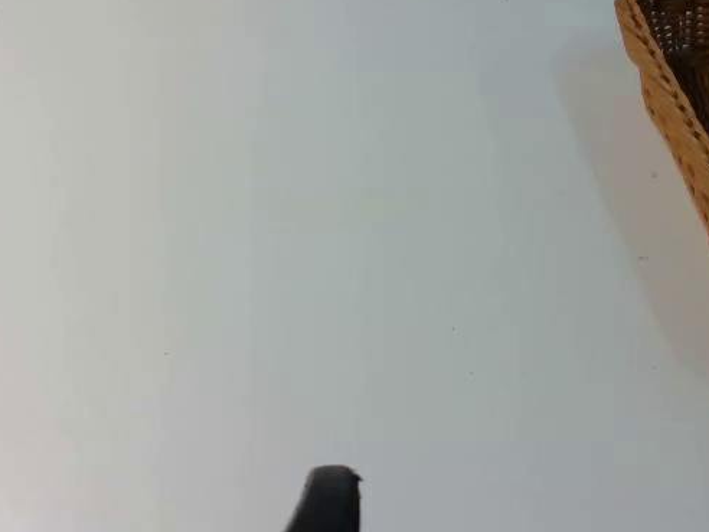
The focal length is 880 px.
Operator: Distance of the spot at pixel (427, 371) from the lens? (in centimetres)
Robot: 47.7 cm.
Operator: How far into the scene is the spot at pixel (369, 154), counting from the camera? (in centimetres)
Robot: 59.5 cm.
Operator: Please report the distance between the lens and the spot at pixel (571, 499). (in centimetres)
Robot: 42.4 cm.
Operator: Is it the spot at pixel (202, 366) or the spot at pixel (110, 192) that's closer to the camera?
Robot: The spot at pixel (202, 366).
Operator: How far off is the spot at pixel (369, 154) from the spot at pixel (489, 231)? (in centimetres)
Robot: 10.4 cm.
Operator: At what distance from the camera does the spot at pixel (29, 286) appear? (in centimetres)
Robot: 52.9 cm.
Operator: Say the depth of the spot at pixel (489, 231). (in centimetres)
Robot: 54.3 cm.
